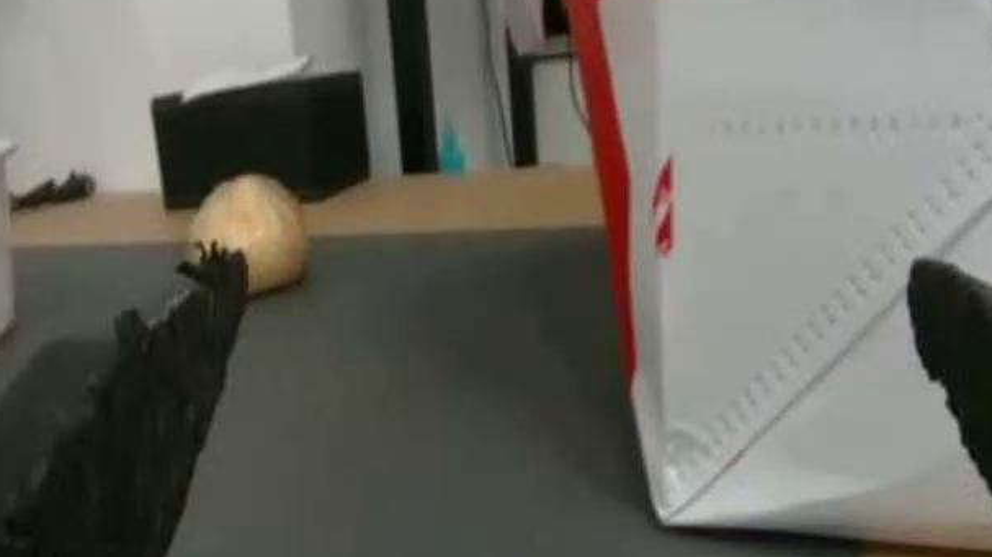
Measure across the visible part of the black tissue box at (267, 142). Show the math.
Actual size ~ 22.3 cm
Opposite edges: (159, 157), (365, 130)
Apparent size = sqrt((365 - 159)**2 + (157 - 130)**2) = 208 px
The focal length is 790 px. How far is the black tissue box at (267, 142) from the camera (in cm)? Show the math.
Distance = focal length * actual size / apparent size = 790 * 22.3 / 208 = 84.7 cm
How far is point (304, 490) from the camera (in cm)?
33.0
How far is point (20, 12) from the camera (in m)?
1.037
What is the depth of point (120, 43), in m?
1.006
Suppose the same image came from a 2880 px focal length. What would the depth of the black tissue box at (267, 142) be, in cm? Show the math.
Distance = focal length * actual size / apparent size = 2880 * 22.3 / 208 = 308.8 cm
